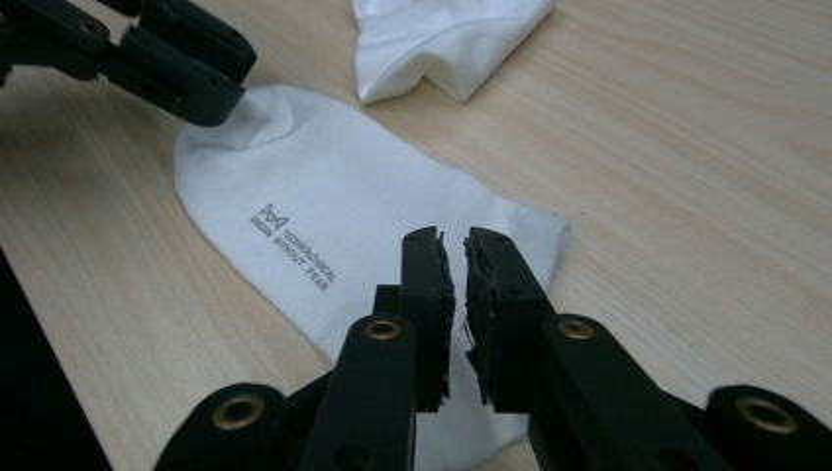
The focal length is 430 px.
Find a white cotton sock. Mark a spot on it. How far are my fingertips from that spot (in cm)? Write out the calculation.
Where the fingertips would meet: at (449, 260), depth ≈ 11.2 cm
White cotton sock: at (307, 189), depth ≈ 16.8 cm
Ahead = object depth − fingertip depth = 16.8 − 11.2 = 5.6 cm
Right of the fingertips ≈ -5.1 cm
Down from the fingertips ≈ -2.4 cm
Straight-line distance = √(ahead² + right² + down²) = √(5.6² + (-5.1)² + (-2.4)²) = 7.9 cm
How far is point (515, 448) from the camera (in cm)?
11.9
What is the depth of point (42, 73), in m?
0.219
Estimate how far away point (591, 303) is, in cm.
13.8
